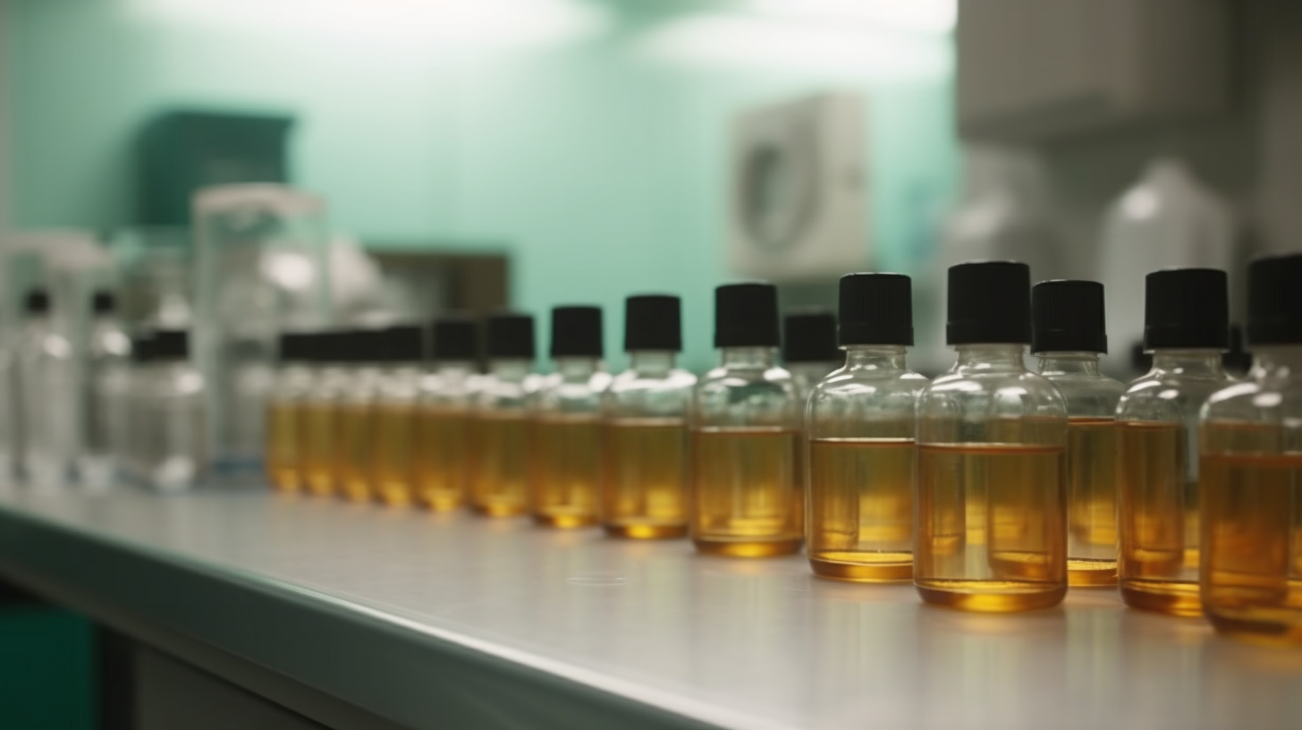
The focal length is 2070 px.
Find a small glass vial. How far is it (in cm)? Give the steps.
Location: (991, 456)
Opposite edges: (988, 264), (991, 610)
Apparent size = √((991 - 988)² + (610 - 264)²) = 346 px
Real size ≈ 7.5 cm
Distance = focal length × real size / apparent size = 2070 × 7.5 / 346 = 44.9 cm
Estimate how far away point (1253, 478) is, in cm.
40.1
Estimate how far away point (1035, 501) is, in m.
0.443
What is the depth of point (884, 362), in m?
0.501
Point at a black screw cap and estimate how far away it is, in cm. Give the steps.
Location: (1187, 309)
Opposite edges: (1144, 317), (1228, 301)
Apparent size = √((1228 - 1144)² + (317 - 301)²) = 86 px
Real size ≈ 1.8 cm
Distance = focal length × real size / apparent size = 2070 × 1.8 / 86 = 43.3 cm
